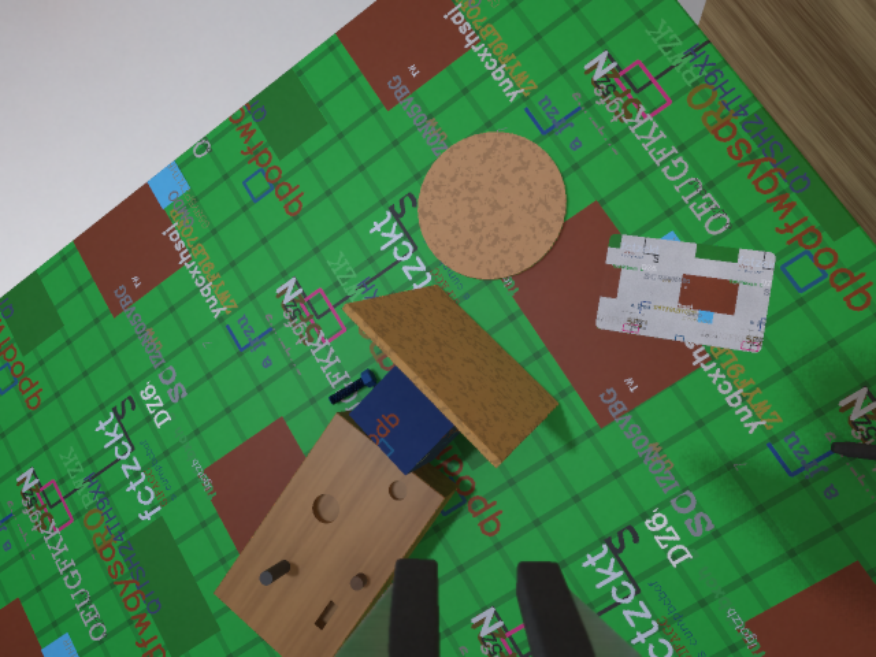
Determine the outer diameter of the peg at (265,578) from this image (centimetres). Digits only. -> 0.7
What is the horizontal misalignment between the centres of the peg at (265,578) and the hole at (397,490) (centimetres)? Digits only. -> 7.8
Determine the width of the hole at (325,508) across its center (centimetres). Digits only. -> 1.6
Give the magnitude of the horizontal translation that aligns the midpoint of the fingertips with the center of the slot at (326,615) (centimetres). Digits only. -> 15.1
